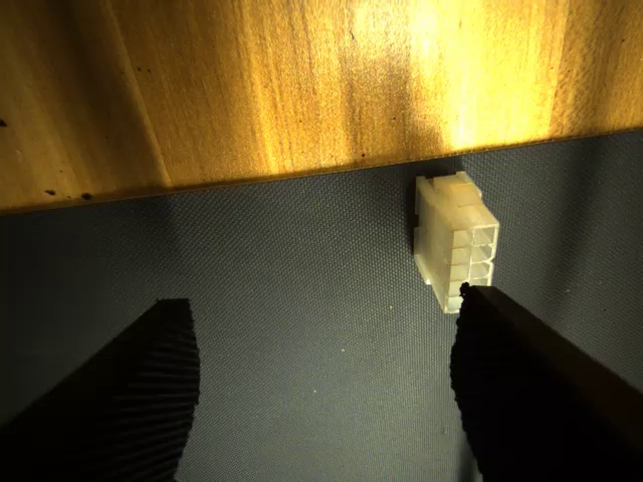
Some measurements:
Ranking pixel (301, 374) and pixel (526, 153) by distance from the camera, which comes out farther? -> pixel (301, 374)
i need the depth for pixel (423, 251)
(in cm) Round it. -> 18
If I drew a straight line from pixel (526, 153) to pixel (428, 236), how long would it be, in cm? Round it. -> 4
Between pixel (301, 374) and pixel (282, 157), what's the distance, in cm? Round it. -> 8
